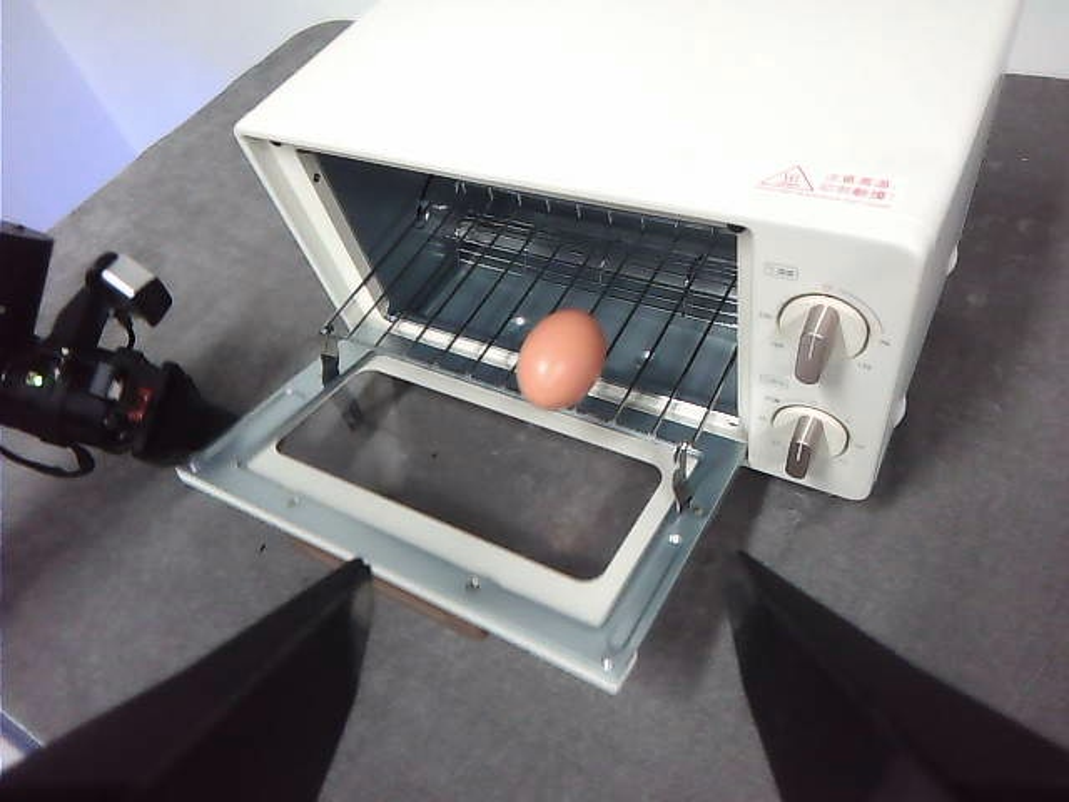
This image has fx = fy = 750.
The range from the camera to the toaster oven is 30.6 centimeters.
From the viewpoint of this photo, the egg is 37.4 centimeters away.
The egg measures 4.2 centimeters across.
